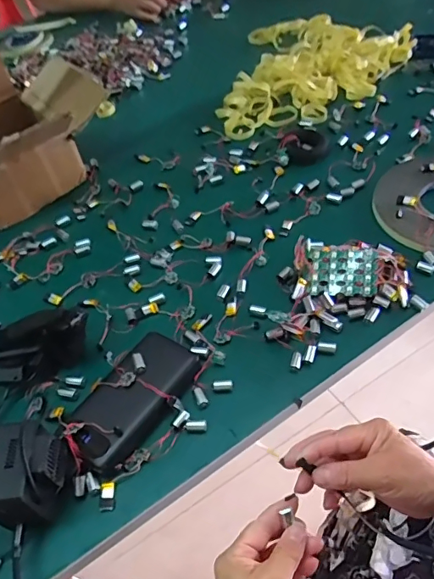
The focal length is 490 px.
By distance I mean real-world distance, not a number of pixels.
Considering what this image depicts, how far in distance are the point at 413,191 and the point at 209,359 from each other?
0.373 metres

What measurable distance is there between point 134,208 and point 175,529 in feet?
2.230

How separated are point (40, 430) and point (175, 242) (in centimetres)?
31.3

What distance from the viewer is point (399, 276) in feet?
1.869

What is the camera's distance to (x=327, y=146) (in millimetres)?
765

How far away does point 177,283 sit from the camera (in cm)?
61.3

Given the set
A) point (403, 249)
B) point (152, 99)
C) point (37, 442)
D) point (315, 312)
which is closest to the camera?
point (37, 442)

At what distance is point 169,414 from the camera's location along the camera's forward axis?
49.5cm

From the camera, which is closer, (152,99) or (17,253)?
(17,253)

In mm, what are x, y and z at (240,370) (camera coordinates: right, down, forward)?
(26, 92, 527)

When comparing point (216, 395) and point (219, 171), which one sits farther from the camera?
point (219, 171)

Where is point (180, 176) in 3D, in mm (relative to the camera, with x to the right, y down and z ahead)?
(-53, -164, 768)

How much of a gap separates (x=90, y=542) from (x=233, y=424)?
0.568ft

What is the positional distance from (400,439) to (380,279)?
0.230m

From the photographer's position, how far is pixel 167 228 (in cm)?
69.9

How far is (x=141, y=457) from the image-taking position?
1.542ft

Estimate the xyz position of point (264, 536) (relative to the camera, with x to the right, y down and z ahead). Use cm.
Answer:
(3.6, 19.1, 35.7)

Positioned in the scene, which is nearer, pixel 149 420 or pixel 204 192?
pixel 149 420

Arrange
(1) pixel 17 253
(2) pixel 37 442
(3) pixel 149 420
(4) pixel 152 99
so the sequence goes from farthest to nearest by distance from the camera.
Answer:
1. (4) pixel 152 99
2. (1) pixel 17 253
3. (3) pixel 149 420
4. (2) pixel 37 442

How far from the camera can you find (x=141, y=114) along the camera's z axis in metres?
0.930

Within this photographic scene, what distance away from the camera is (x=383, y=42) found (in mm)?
891

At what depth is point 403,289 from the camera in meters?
0.560

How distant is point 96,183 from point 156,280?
238 millimetres
